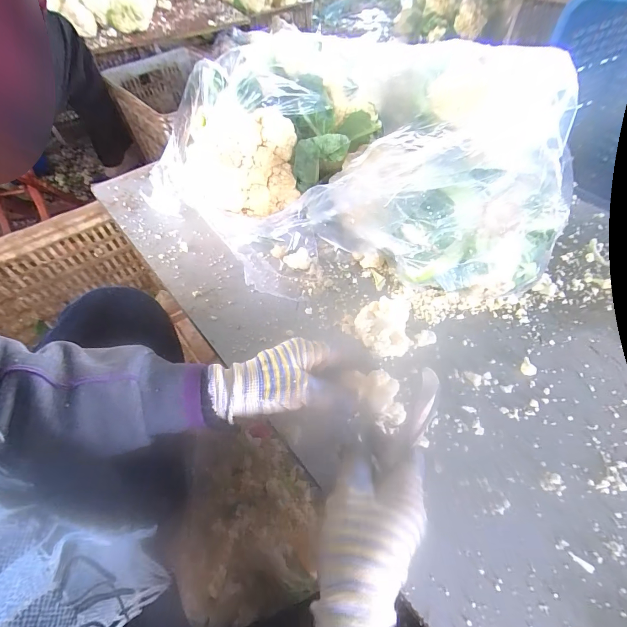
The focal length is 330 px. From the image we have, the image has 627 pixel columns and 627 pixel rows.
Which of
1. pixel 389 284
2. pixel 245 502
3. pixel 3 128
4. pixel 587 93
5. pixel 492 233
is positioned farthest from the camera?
pixel 3 128

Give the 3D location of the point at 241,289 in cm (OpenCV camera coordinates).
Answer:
(-9.9, -3.3, 45.4)

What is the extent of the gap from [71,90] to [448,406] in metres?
1.370

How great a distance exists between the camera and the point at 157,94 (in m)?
1.267

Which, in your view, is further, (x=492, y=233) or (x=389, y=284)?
(x=389, y=284)

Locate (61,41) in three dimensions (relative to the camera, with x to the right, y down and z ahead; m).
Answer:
(-0.717, -0.774, 0.939)

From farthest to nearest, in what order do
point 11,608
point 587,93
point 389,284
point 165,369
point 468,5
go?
point 468,5, point 587,93, point 389,284, point 165,369, point 11,608

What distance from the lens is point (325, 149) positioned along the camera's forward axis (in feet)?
1.407

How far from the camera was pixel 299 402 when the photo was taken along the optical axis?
0.275 meters

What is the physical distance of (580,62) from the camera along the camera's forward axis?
24.75 inches

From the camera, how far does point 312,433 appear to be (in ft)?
1.050

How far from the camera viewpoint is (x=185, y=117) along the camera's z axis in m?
0.488

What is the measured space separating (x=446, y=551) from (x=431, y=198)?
12.77 inches

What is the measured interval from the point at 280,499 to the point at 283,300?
1.068 feet

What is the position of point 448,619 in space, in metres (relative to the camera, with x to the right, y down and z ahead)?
(0.100, 0.225, 0.242)

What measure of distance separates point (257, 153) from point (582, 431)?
0.478 meters

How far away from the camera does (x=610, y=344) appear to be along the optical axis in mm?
371

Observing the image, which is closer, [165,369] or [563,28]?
[165,369]

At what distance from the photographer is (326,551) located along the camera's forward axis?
0.205 metres

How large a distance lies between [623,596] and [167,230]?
2.129ft

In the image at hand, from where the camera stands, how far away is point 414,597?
0.251m

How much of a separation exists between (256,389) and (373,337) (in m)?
0.142

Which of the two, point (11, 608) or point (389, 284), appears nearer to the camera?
point (11, 608)
